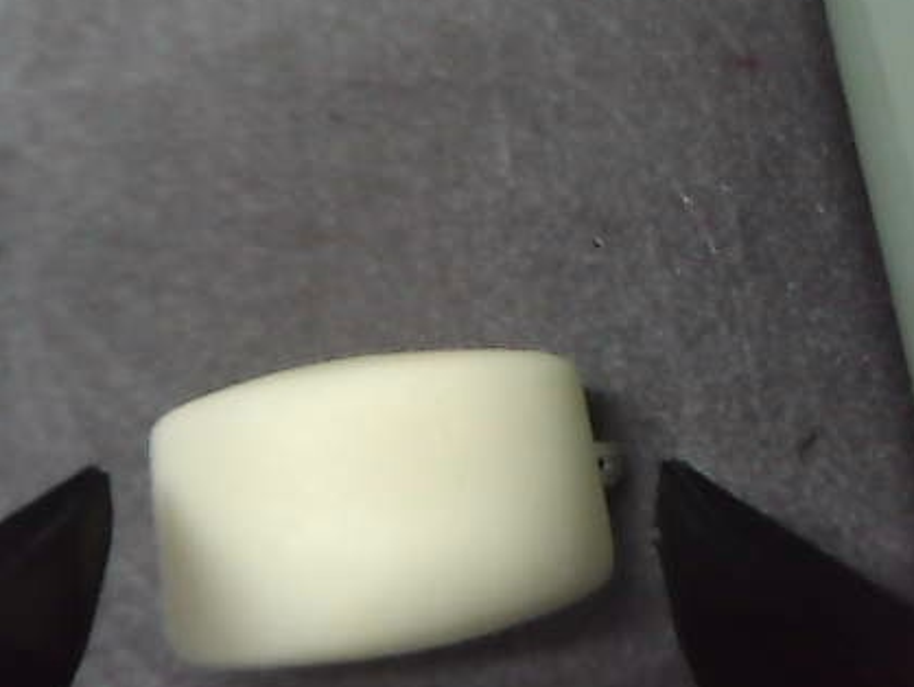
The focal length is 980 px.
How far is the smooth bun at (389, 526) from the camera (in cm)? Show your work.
Physical size ≈ 3.6 cm
Endpoints: (372, 355), (402, 653)
Apparent size = √((402 − 372)² + (653 − 355)²) = 300 px
Distance = focal length × physical size / apparent size = 980 × 3.6 / 300 = 11.8 cm
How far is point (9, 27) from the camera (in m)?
0.181
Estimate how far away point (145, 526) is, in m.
0.156
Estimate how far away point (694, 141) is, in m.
0.173
